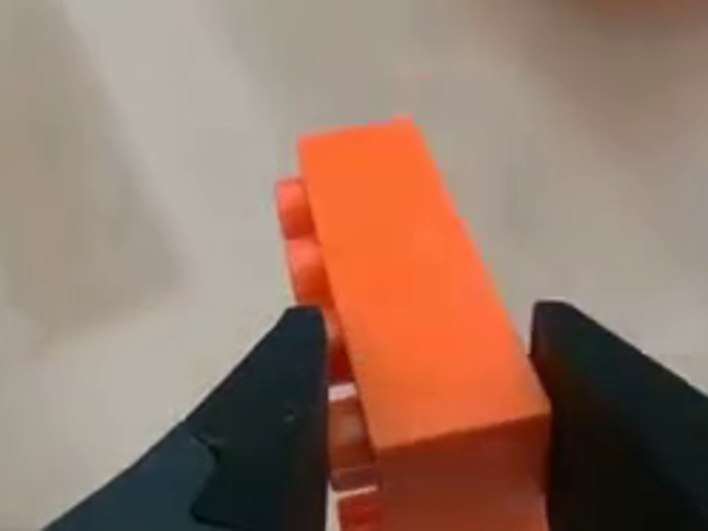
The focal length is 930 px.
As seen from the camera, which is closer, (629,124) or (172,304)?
(172,304)

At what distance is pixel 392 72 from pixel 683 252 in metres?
0.110

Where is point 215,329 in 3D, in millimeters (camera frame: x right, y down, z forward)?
(-39, 17, 259)

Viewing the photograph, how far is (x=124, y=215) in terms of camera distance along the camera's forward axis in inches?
10.70

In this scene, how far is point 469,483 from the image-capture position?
0.094 metres

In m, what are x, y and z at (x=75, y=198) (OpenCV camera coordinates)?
(-0.083, -0.020, 0.272)

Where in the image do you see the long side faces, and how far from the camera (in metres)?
(481, 418), 0.091 metres

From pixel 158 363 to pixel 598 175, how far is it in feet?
0.498

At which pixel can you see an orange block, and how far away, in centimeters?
(392,252), 11.3 centimeters

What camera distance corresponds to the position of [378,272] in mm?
110

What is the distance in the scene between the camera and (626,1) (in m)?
0.335

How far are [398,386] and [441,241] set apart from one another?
24 mm

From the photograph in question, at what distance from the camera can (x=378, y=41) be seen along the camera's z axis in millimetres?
316

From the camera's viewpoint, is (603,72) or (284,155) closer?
(284,155)

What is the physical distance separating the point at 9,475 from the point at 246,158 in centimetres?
11.4

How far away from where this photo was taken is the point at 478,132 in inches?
11.96

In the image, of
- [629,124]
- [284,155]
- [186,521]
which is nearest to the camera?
[186,521]

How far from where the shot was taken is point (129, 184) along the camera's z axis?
0.908ft

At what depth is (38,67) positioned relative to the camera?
0.961 ft
